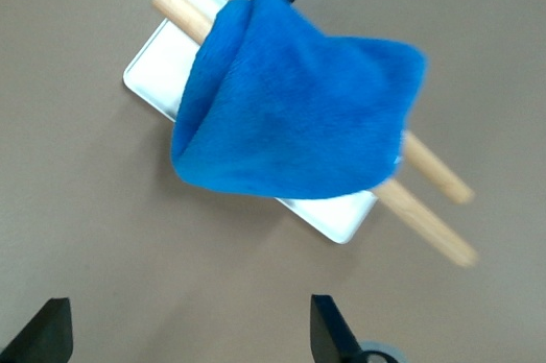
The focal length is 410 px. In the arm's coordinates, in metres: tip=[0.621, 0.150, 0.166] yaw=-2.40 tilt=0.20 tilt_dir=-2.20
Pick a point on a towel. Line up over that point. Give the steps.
Towel: at (292, 113)
Where the gripper would land: (166, 218)
Error right in the image ≈ 0.055 m
Error up in the image ≈ 0.078 m
Image right, in the arm's axes = (cos(yaw), sin(yaw)) = (cos(-2.40), sin(-2.40)) = (-0.737, -0.675)
Image up, in the arm's axes = (-sin(yaw), cos(yaw)) = (0.675, -0.737)
Move = error right · image right + error up · image up = 0.055 · (-0.737, -0.675) + 0.078 · (0.675, -0.737) = (0.012, -0.095) m
New position = tip + move = (0.621, 0.150) + (0.012, -0.095) = (0.633, 0.055) m
Length of the move = √(0.012² + (-0.095)²) = 0.096 m
Lined up already (within 0.02 m)? 0.096 ≥ 0.02, so no
